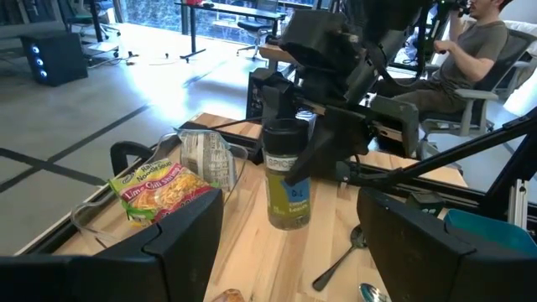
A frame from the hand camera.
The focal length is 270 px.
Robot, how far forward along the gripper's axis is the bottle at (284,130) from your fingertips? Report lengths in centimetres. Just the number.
13.4

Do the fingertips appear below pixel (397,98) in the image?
yes

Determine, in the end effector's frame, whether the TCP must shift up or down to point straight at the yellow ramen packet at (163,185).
down

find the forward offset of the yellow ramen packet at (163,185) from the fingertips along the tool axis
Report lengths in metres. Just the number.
0.278

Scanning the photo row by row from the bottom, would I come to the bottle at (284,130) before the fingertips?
no

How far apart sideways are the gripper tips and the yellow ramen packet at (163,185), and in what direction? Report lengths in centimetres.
left 17.6

